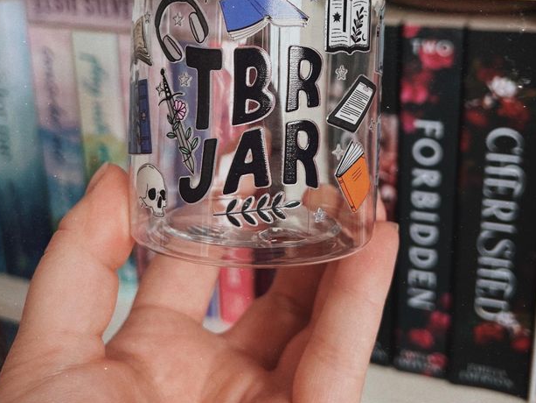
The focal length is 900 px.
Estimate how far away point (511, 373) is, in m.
0.537
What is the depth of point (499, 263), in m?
0.524
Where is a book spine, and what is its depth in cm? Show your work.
Location: (501, 203)
Edge pixels: (488, 387), (514, 32)
Apparent size = √((514 - 488)² + (387 - 32)²) = 356 px
Actual size ≈ 20.3 cm
Distance = focal length × actual size / apparent size = 900 × 20.3 / 356 = 51.3 cm
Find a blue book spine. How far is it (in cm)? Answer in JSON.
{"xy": [11, 130], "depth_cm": 61.1}
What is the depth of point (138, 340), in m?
0.502
